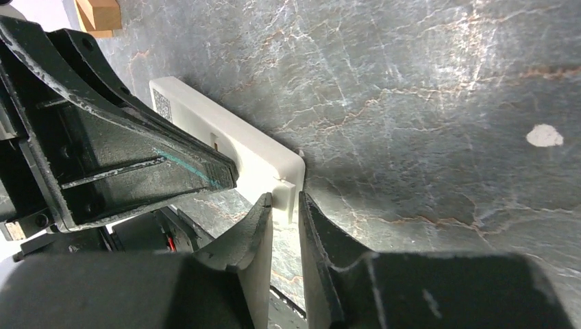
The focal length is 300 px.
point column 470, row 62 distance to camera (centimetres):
8.4
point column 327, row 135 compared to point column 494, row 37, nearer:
point column 494, row 37
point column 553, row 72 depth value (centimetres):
7.2
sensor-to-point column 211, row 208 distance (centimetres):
28.2
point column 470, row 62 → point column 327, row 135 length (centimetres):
6.4
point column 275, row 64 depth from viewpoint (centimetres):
14.6
